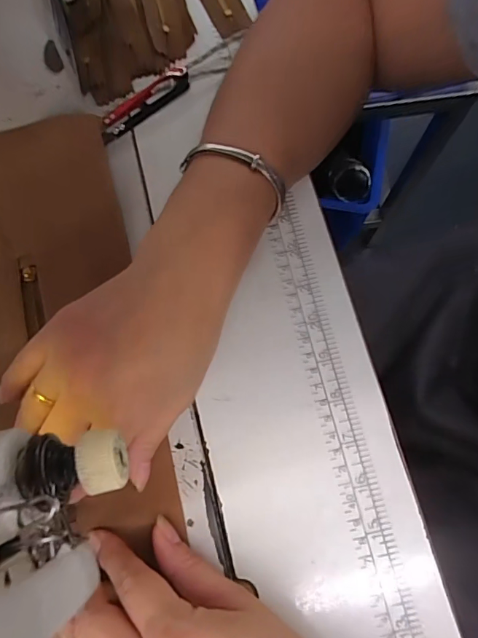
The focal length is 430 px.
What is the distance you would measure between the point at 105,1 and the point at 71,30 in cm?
3.3

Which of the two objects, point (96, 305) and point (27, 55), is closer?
point (96, 305)

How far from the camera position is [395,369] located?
42.6 centimetres

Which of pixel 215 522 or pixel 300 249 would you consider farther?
pixel 300 249

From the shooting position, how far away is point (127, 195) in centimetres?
29.8

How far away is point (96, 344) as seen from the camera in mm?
200

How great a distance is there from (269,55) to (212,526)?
26.4 cm

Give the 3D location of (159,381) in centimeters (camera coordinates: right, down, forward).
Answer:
(-3.9, 3.2, 20.3)

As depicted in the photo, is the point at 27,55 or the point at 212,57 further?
the point at 212,57

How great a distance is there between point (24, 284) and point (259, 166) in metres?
0.17

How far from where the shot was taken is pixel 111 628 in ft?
0.59

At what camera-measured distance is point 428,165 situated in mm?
832

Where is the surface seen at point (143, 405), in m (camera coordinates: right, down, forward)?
(-0.047, 0.043, 0.200)

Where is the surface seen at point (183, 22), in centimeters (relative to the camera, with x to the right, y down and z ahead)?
(-4.2, -21.4, 33.4)

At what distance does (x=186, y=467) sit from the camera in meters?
0.25

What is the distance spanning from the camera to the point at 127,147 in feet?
1.02

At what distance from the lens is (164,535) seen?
0.733 ft

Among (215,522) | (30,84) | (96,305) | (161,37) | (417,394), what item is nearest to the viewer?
(96,305)

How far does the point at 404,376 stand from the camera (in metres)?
0.42

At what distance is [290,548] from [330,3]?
1.034ft

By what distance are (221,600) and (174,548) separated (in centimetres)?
3.6

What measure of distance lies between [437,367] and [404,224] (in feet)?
2.07

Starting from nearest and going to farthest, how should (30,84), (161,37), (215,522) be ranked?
(215,522), (30,84), (161,37)
